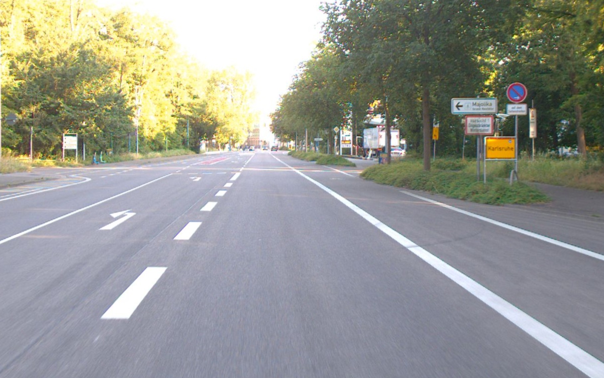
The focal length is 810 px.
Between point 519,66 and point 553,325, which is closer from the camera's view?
point 553,325

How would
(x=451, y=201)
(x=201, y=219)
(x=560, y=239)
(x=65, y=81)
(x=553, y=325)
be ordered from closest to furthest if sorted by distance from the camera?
1. (x=553, y=325)
2. (x=560, y=239)
3. (x=201, y=219)
4. (x=451, y=201)
5. (x=65, y=81)

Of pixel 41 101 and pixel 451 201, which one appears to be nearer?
pixel 451 201

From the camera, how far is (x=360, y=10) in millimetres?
30237

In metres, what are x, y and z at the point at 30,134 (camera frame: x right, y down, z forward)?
(-22.32, -4.25, 65.57)

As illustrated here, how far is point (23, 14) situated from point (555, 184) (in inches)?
2283

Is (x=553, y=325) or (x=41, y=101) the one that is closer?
(x=553, y=325)

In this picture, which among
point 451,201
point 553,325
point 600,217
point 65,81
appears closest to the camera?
point 553,325

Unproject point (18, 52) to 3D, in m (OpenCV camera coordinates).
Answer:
(-26.70, -12.17, 74.75)

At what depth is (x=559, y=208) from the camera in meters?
21.6

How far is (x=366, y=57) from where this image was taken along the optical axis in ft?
97.8

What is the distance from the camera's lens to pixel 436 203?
78.5 feet

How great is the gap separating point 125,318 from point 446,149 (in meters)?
71.0

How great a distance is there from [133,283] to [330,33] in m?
24.5

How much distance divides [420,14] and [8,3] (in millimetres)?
59458

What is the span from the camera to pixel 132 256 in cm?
1144

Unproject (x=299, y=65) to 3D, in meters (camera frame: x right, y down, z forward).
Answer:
(-0.24, -10.69, 73.22)

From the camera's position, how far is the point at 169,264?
10763 mm

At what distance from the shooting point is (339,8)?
30.6m

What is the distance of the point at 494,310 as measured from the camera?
801cm

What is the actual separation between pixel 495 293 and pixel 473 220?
31.9ft

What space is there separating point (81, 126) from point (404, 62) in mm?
42960

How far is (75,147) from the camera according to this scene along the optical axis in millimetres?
66881
